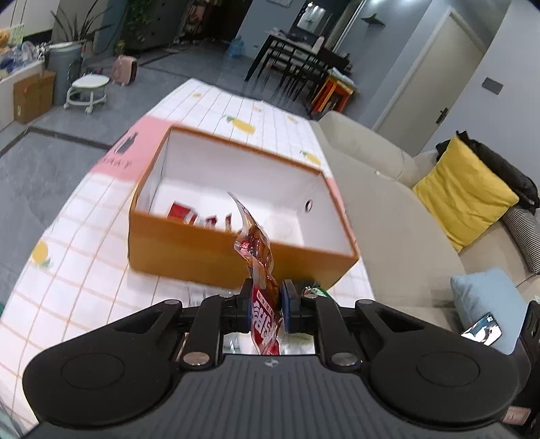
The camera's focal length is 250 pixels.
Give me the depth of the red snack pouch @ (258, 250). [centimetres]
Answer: roughly 15.6 centimetres
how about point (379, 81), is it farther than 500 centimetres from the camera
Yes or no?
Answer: no
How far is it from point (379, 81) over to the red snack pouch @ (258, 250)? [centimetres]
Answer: roughly 276.5 centimetres
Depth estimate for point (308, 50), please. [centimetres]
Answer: roughly 264.1 centimetres
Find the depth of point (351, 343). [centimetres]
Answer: roughly 6.6 centimetres
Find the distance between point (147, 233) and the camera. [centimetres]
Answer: roughly 25.0 centimetres
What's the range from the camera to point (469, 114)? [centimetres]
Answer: roughly 118.1 centimetres
